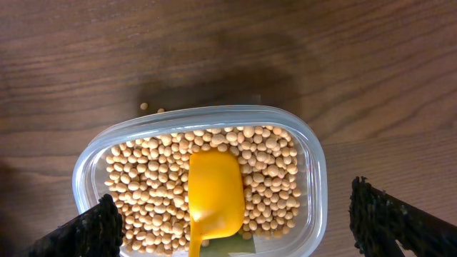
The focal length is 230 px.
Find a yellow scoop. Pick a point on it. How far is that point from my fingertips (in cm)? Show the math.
Where the fingertips would meet: at (225, 212), depth ~ 9.5 cm
Yellow scoop: at (216, 198), depth ~ 15.5 cm
Forward = object depth - fingertip depth = 15.5 - 9.5 = 6.0 cm
Right of the fingertips ~ -0.6 cm
Down from the fingertips ~ 1.3 cm
Total distance = sqrt(forward**2 + right**2 + down**2) = sqrt(6.0**2 + (-0.6)**2 + 1.3**2) = 6.2 cm
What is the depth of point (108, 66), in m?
0.20
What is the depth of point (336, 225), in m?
0.24
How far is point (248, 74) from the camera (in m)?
0.20
